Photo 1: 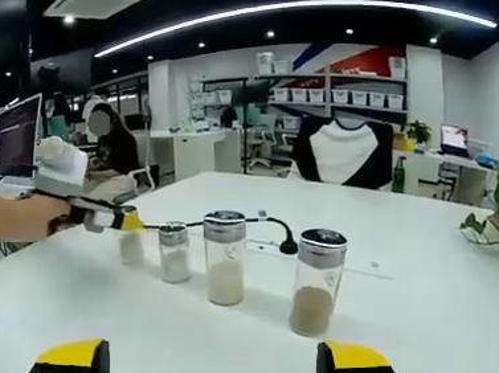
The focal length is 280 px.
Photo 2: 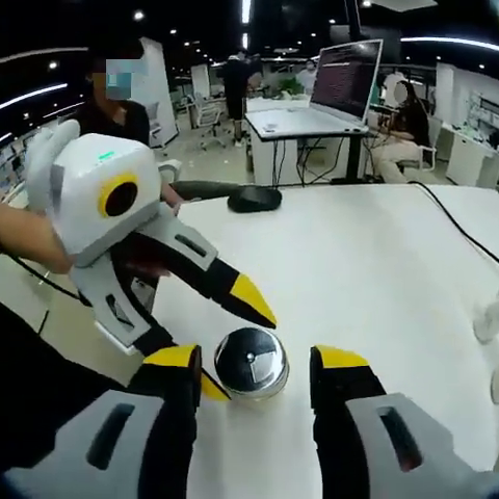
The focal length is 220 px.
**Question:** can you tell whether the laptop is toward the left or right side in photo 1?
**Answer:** left

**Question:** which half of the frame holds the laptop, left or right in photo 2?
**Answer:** right

